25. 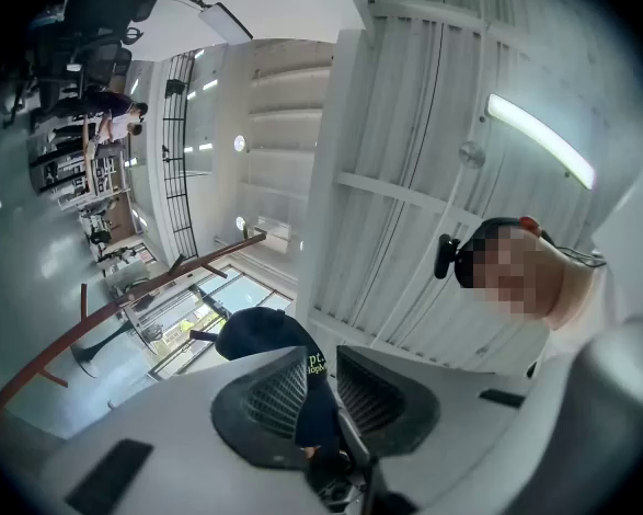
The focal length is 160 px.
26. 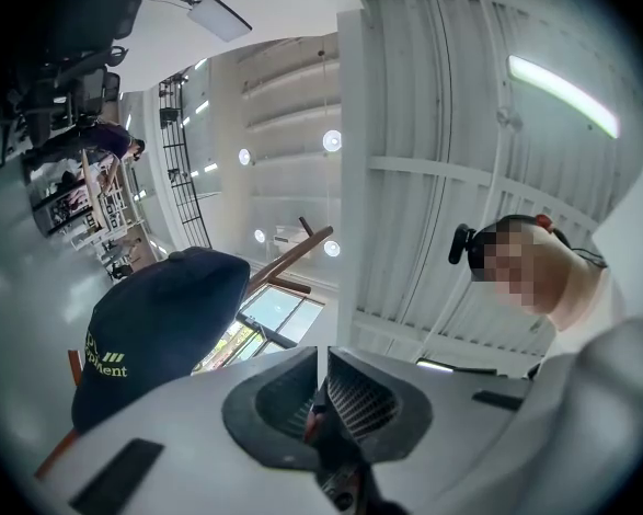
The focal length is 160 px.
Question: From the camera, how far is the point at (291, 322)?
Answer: Depth: 16.3 feet.

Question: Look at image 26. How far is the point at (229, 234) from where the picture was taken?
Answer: Its depth is about 21.8 feet.

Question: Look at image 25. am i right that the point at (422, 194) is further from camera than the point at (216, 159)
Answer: No

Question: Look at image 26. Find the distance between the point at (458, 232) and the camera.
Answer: About 1.0 feet from the camera.

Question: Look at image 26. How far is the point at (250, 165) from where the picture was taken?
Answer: That's 19.6 feet.

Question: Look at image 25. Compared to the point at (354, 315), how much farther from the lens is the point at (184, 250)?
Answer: By about 10.4 feet.

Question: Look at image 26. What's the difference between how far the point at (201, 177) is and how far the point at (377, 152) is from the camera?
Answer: It's 13.8 feet farther away.

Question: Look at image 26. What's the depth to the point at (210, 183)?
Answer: Looks like 19.0 feet.

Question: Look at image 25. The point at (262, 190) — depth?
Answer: I'd say 19.7 feet.

